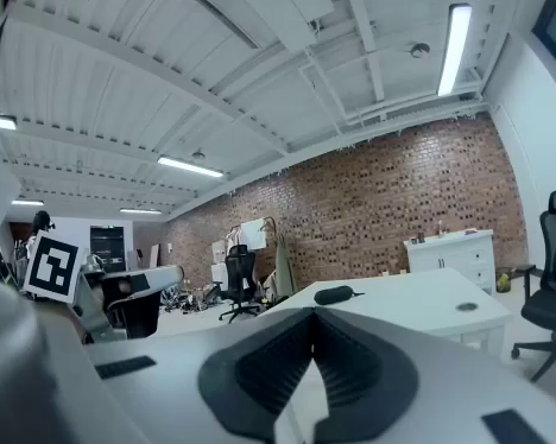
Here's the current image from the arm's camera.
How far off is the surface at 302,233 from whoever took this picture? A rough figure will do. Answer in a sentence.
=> From the viewpoint of this photo, the surface at 302,233 is 301 centimetres away.
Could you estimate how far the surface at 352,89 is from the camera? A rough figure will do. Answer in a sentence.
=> The camera is separated from the surface at 352,89 by 194 centimetres.
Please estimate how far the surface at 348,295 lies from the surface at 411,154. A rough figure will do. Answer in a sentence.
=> The distance from the surface at 348,295 to the surface at 411,154 is 245 centimetres.
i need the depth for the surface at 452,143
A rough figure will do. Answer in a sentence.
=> From the lens, the surface at 452,143 is about 166 centimetres away.
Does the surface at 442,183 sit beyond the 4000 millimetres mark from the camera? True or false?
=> false
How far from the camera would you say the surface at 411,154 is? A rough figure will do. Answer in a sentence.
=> The distance from the camera to the surface at 411,154 is 202 centimetres.
